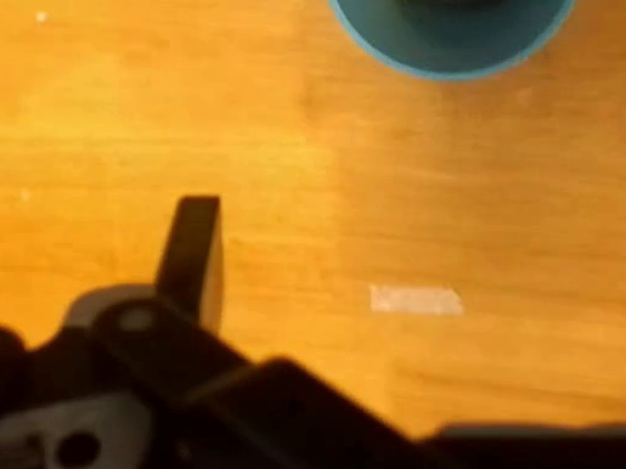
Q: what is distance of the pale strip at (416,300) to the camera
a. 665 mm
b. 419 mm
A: b
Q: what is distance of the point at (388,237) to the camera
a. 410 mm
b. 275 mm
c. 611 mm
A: a
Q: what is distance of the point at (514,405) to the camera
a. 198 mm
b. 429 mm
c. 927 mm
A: b
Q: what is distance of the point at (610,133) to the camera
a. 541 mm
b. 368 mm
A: b
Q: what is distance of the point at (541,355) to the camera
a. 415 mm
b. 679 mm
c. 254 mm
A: a
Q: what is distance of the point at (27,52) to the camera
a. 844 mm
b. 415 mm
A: b
